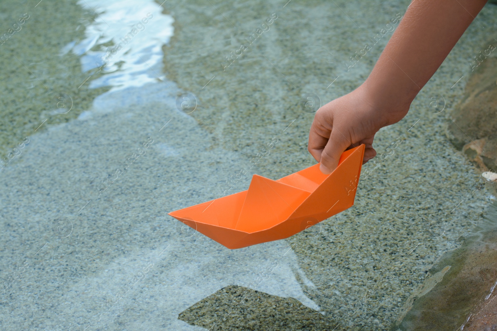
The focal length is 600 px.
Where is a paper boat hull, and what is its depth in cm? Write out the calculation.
Pixel: (278, 204)
Edges: (193, 228), (358, 179)
Span in the image = √((358 - 193)² + (228 - 179)²) = 172 px
Real span ≈ 15.5 cm
Depth = focal length · real span / span in the image = 600 · 15.5 / 172 = 54.1 cm
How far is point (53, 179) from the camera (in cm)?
70.8
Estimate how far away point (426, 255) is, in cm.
58.2
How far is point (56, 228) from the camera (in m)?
0.645
